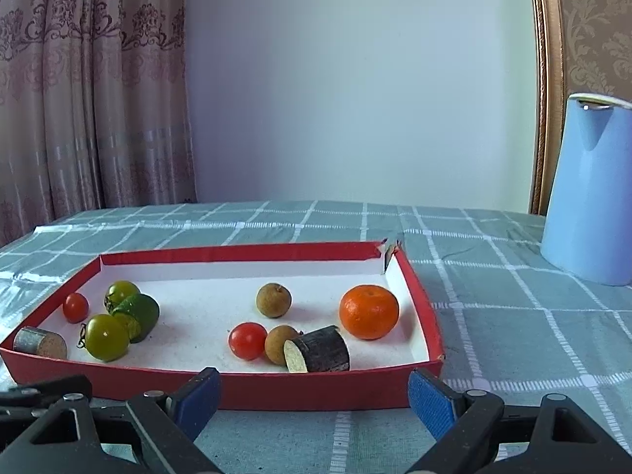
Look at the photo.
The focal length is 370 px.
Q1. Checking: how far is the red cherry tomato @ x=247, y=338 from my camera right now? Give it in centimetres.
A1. 24.7 centimetres or so.

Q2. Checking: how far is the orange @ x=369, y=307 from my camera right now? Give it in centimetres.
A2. 26.0 centimetres or so.

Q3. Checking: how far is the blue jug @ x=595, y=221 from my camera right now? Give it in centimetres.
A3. 34.7 centimetres or so.

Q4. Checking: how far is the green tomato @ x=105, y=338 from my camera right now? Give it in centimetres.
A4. 23.4 centimetres or so.

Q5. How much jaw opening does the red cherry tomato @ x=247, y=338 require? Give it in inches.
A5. That'd be about 1.0 inches.

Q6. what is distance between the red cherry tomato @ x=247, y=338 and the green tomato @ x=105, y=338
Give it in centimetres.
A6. The distance is about 10.7 centimetres.

